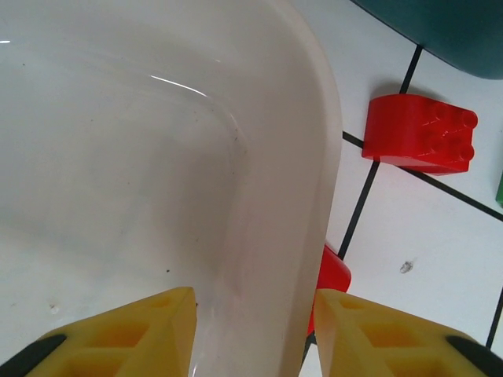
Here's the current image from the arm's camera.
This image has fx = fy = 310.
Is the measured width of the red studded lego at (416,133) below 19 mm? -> no
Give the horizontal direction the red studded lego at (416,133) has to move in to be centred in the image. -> left
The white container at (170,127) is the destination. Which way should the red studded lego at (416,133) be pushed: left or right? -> left
